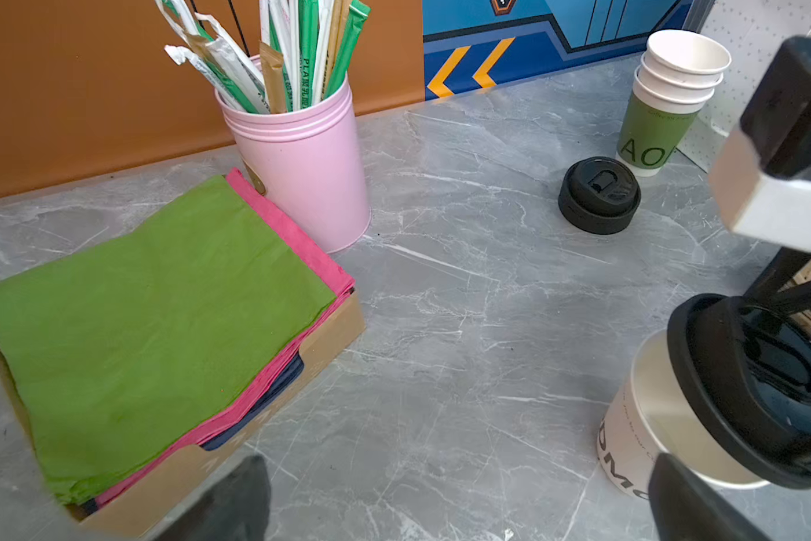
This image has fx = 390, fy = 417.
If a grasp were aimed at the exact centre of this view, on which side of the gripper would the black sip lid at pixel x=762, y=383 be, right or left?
right

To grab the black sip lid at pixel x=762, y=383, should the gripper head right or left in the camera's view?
right

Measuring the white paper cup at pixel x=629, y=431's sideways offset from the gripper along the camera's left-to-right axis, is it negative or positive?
positive

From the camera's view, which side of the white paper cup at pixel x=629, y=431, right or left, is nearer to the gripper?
left

